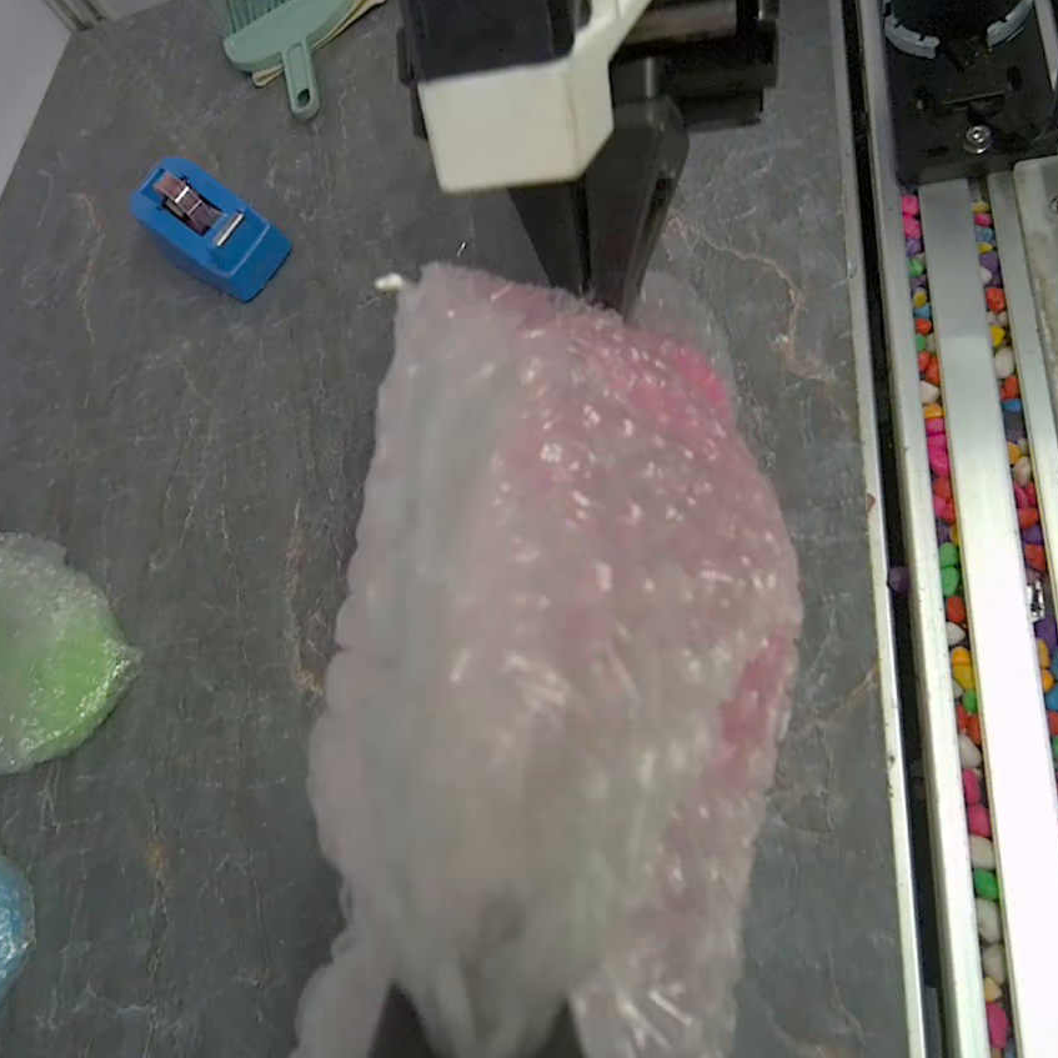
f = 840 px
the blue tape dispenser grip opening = 2.3 inches
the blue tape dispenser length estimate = 4.4 inches
